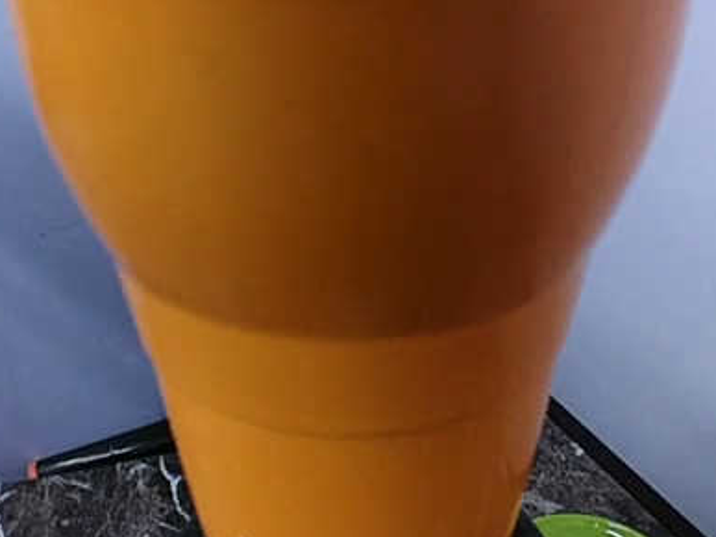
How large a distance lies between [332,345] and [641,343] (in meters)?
0.497

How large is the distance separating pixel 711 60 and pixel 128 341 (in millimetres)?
526

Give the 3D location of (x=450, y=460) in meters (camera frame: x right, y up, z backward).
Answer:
(0.008, -0.017, -0.054)

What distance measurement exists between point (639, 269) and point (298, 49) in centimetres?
49.0

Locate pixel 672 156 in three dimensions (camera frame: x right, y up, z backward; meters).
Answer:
(0.226, 0.077, -0.411)

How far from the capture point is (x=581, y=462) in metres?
0.507

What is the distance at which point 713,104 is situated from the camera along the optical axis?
0.365 m

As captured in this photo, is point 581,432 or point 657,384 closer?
point 657,384

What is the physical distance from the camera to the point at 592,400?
0.558m

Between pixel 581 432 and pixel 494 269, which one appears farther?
pixel 581 432

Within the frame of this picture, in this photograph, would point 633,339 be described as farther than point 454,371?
Yes

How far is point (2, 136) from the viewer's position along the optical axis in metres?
0.449

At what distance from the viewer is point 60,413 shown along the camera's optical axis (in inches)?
21.87

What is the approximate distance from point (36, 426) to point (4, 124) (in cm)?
28.9

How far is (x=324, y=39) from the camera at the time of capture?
35 millimetres

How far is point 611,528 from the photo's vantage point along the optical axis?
0.346 metres

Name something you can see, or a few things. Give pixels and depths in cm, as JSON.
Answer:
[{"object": "microphone", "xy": [356, 219], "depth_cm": 4.1}]

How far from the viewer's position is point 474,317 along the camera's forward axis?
48mm
